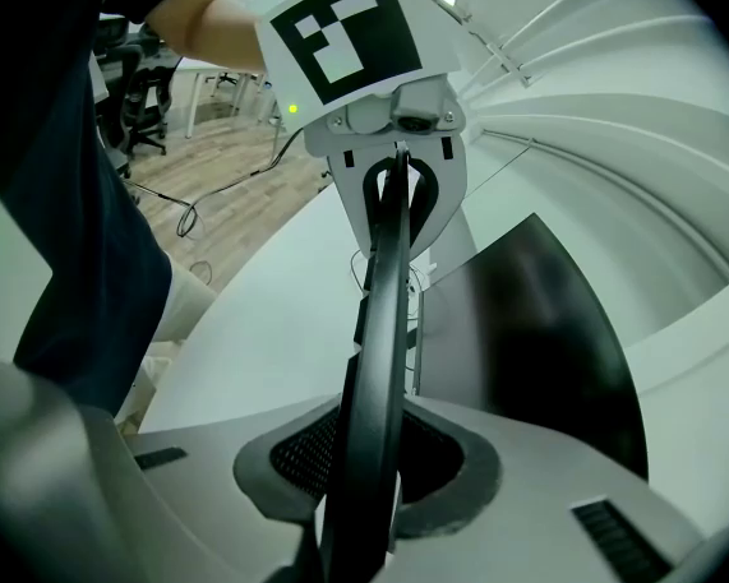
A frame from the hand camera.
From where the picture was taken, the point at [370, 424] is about 6.6 cm away.
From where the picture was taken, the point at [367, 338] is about 8.7 cm away.
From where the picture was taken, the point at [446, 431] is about 5.8 cm away.
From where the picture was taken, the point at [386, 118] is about 9.3 cm away.
